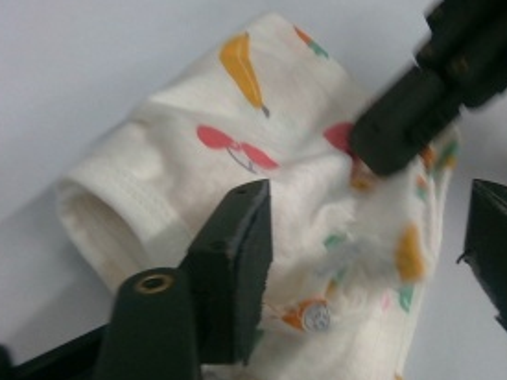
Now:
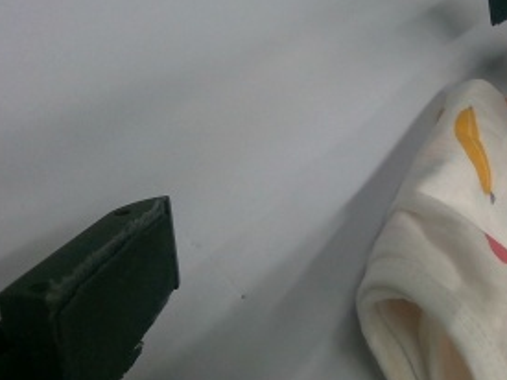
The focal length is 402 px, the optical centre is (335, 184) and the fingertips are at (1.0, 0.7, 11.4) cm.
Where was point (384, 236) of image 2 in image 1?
[102, 145]
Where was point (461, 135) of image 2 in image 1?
[225, 54]
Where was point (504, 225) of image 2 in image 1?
[287, 137]
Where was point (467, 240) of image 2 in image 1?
[172, 130]
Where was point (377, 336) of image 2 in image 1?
[83, 232]
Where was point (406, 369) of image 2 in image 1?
[122, 256]
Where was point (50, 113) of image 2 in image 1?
out of view
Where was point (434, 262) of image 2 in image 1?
[130, 156]
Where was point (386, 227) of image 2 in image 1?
[110, 139]
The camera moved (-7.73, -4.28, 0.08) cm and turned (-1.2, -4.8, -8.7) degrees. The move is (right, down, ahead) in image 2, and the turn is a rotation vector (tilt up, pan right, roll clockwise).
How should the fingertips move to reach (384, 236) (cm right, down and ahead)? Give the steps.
Same point in image 1: (102, 145)
Lens distortion: small
Without the rotation = (102, 145) rotated by (1.2, 4.8, 8.7) degrees = (153, 107)
Shift in x = 153 - 384 = -231 px
Pixels from centre = 153 - 335 = -182 px
Depth = (focal length · move right - pixels from centre · move ahead) / shift = (402 · (-7.73) - (-182) · 0.08) / (-231) = (-3107.46 - (-14.56)) / (-231) = -3092.9 / (-231) = 13.4 cm
Right of the camera = (x - centre x) · depth / focal length = (384 - 335) · 13.4 / 402 = 1.6 cm
Down from the camera = (y - centre y) · depth / focal length = (236 - 184) · 13.4 / 402 = 1.7 cm
From the fingertips = (right, down, depth) - fingertips = (1.6, 1.7, 13.4) - (1.0, 0.7, 11.4) = (0.6, 1.0, 2.0) cm
Would closing now pinch that exact spot? no
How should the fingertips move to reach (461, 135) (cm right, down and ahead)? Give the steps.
Same point in image 1: (225, 54)
Lens distortion: small
Without the rotation = (225, 54) rotated by (1.2, 4.8, 8.7) degrees = (281, 34)
Shift in x = 281 - 461 = -180 px
Pixels from centre = 281 - 335 = -54 px
Depth = (focal length · move right - pixels from centre · move ahead) / shift = (402 · (-7.73) - (-54) · 0.08) / (-180) = (-3107.46 - (-4.32)) / (-180) = -3103.14 / (-180) = 17.2 cm
Right of the camera = (x - centre x) · depth / focal length = (461 - 335) · 17.2 / 402 = 5.4 cm
Down from the camera = (y - centre y) · depth / focal length = (135 - 184) · 17.2 / 402 = -2.1 cm
From the fingertips = (right, down, depth) - fingertips = (5.4, -2.1, 17.2) - (1.0, 0.7, 11.4) = (4.4, -2.8, 5.8) cm
Would closing now pinch that exact spot? no
